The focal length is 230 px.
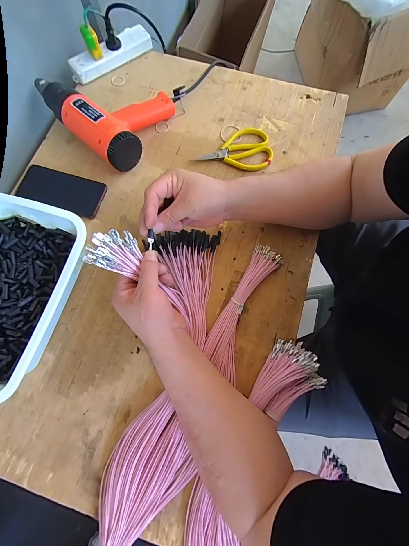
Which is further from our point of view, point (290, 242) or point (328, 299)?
point (328, 299)

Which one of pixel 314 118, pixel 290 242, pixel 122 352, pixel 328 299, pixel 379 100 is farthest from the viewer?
pixel 379 100

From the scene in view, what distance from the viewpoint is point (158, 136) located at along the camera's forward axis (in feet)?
1.593

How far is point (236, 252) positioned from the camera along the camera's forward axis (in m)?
0.424

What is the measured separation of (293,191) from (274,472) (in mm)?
378

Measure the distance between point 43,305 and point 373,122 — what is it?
6.116 feet

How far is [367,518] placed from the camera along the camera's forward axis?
21.4 cm

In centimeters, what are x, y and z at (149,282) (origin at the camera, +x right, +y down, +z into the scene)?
(-7.1, 1.2, 29.0)

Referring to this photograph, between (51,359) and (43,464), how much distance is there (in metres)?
0.147

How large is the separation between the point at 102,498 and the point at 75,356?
200mm

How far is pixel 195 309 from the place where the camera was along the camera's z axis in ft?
1.242

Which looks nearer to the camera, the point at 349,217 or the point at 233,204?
the point at 233,204

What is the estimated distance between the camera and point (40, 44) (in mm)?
475

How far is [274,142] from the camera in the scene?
0.482m

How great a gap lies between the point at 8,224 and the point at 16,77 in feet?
1.066

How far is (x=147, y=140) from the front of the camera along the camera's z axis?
0.486 m

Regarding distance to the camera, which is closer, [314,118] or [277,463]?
[277,463]

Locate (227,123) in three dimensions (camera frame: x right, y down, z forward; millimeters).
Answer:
(49, -323, 494)

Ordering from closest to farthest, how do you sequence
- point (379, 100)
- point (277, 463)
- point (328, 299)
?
point (277, 463) → point (328, 299) → point (379, 100)

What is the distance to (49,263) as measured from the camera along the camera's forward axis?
1.303ft

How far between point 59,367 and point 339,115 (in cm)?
75.0

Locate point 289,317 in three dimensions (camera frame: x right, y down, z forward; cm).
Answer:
(14.7, 7.7, 39.2)

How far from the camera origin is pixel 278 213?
1.243 ft
